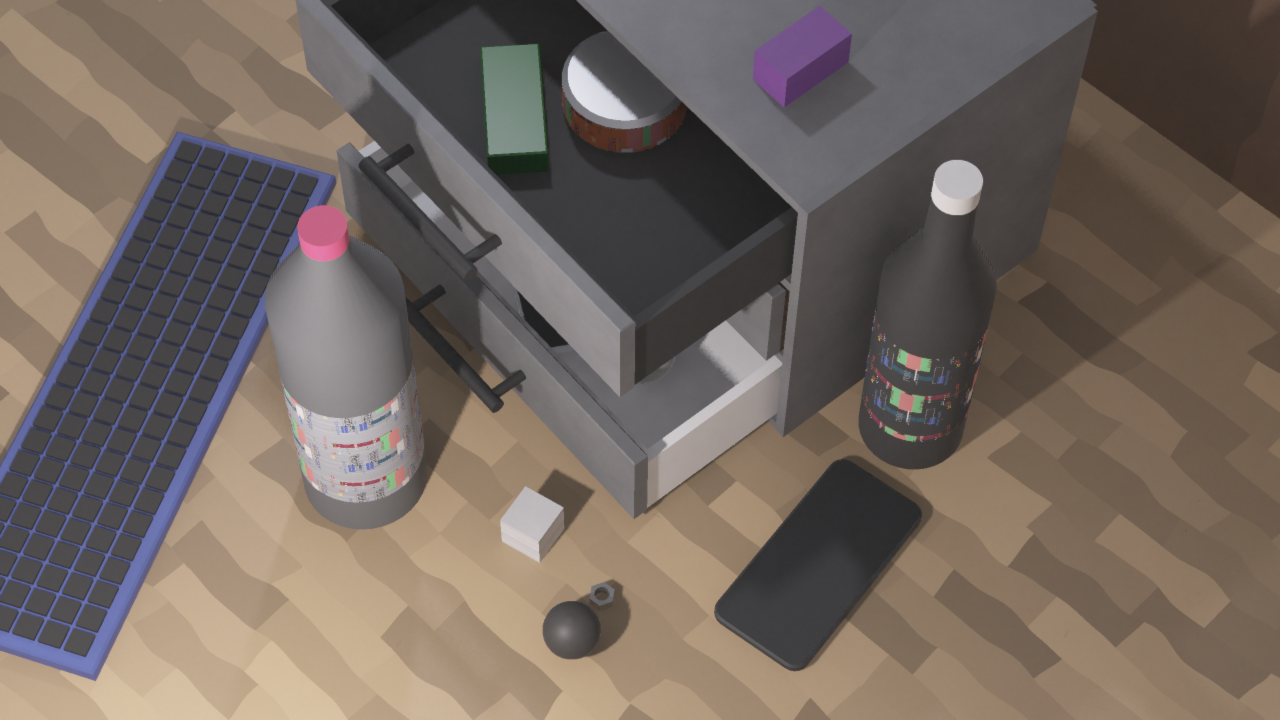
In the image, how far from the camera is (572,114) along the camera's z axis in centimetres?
171.3

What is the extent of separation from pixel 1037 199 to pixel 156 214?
650mm

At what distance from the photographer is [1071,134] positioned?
77.72 inches

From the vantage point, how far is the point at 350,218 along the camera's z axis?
1.928m

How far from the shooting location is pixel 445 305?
6.080 ft

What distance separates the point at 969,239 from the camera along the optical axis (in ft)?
5.318

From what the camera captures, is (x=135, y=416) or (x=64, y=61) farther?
(x=64, y=61)

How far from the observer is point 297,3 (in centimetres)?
169.6

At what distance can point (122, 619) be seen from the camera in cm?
174.4

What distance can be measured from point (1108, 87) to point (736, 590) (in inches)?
24.25

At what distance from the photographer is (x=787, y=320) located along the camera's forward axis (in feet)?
5.608

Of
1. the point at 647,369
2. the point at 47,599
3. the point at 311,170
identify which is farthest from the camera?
the point at 311,170

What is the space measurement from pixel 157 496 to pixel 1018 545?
602mm

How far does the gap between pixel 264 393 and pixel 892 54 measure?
0.523 metres

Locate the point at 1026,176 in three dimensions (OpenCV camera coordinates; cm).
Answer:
(27.2, -12.9, 179.8)

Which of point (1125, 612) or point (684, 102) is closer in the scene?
point (684, 102)

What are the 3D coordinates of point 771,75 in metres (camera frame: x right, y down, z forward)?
(0.083, -0.181, 1.624)
